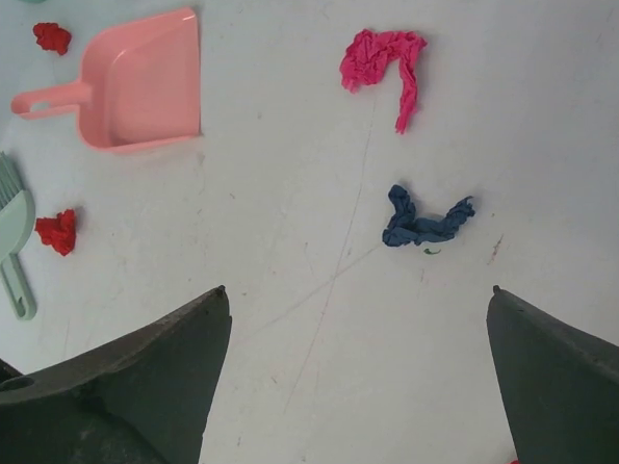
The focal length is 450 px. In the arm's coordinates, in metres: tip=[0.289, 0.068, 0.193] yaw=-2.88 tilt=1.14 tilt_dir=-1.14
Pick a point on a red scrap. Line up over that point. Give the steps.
Red scrap: at (56, 230)
Going straight down, the gripper lands at: (449, 322)
Error right in the image: about -0.387 m
Error up in the image: about 0.096 m
Image right, in the arm's axes = (cos(yaw), sin(yaw)) = (cos(-2.88), sin(-2.88)) = (-0.966, -0.259)
Image up, in the arm's axes = (-sin(yaw), cos(yaw)) = (0.259, -0.966)
Move = error right * image right + error up * image up = -0.387 * (-0.966, -0.259) + 0.096 * (0.259, -0.966) = (0.399, 0.007) m
Target = tip + move = (0.289, 0.068) + (0.399, 0.007) = (0.688, 0.075) m
Length of the move = sqrt(0.399^2 + 0.007^2) = 0.399 m
Lined up before the move (within 0.02 m)? 0.399 >= 0.02, so no
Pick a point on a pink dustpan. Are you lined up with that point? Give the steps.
Pink dustpan: at (133, 93)
Going straight down, the gripper lands at: (449, 322)
Error right in the image: about -0.318 m
Error up in the image: about 0.243 m
Image right, in the arm's axes = (cos(yaw), sin(yaw)) = (cos(-2.88), sin(-2.88)) = (-0.966, -0.259)
Image up, in the arm's axes = (-sin(yaw), cos(yaw)) = (0.259, -0.966)
Move = error right * image right + error up * image up = -0.318 * (-0.966, -0.259) + 0.243 * (0.259, -0.966) = (0.370, -0.152) m
Target = tip + move = (0.289, 0.068) + (0.370, -0.152) = (0.659, -0.084) m
Length of the move = sqrt(0.370^2 + (-0.152)^2) = 0.400 m
Lined up (within 0.02 m)? 0.400 >= 0.02, so no
